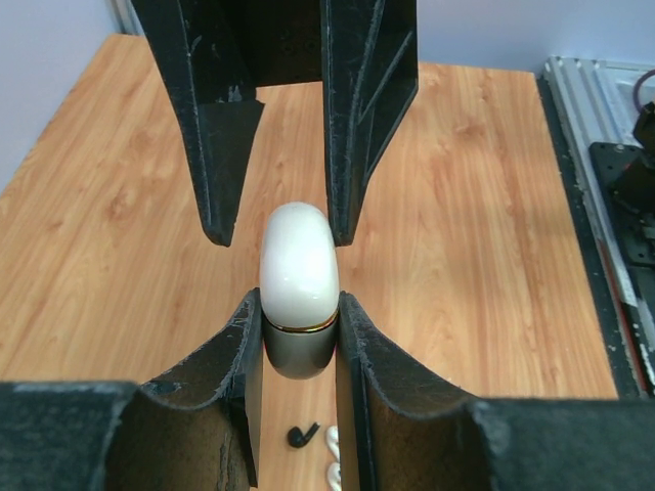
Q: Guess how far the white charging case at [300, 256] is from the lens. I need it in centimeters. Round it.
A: 12cm
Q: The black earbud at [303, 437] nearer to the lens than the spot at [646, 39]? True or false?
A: True
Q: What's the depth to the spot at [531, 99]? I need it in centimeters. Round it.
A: 69cm
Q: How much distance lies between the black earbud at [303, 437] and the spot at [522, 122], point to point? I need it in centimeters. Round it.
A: 54cm
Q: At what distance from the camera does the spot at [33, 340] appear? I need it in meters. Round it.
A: 0.43m
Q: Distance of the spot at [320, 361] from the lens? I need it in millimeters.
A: 126mm
